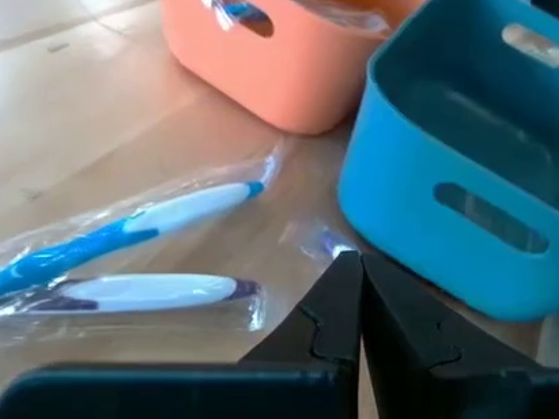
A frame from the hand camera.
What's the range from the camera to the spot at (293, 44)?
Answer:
8.2 in
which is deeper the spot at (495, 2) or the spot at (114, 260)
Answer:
the spot at (495, 2)
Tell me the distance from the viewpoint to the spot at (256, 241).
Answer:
8.2 in
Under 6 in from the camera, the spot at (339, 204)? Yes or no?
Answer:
no
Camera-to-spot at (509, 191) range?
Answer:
6.3 in
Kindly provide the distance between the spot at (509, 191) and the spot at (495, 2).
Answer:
7.8 in
